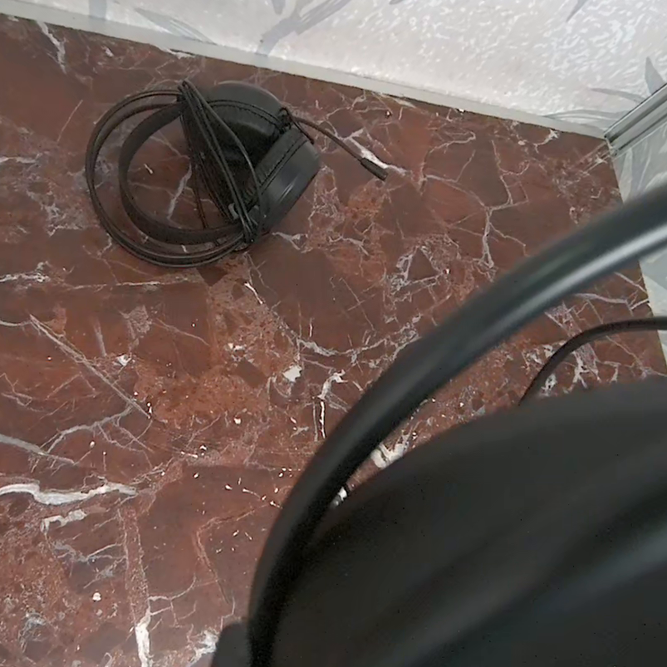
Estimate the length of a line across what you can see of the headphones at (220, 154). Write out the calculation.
Actual size: about 22.5 cm
Edges: (98, 217), (296, 116)
Size in the image = sqrt((296 - 98)^2 + (217 - 116)^2) = 222 px
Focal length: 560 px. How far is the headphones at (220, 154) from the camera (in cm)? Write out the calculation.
Distance from the camera = focal length * actual size / size in the image = 560 * 22.5 / 222 = 56.8 cm
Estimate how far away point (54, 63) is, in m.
0.61
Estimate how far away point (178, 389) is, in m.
0.55
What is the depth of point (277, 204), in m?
0.56
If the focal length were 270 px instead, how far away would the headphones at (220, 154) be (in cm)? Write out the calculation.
Distance from the camera = focal length * actual size / size in the image = 270 * 22.5 / 222 = 27.4 cm
